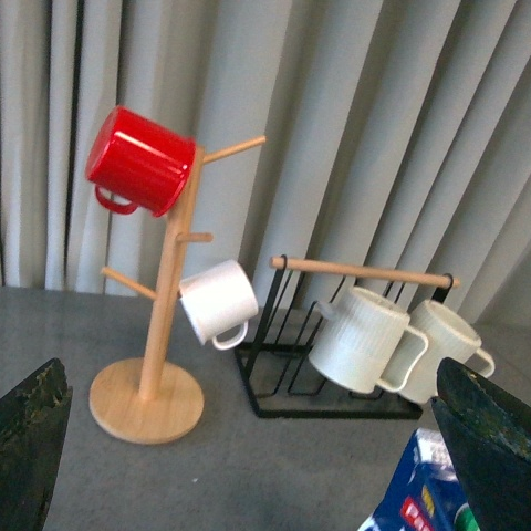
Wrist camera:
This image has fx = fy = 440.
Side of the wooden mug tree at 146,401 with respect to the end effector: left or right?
left

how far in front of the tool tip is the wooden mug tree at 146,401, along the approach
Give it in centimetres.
around 27.3cm

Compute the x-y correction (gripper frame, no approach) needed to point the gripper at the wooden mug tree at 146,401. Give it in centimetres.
left by 7.2cm and down by 29.6cm

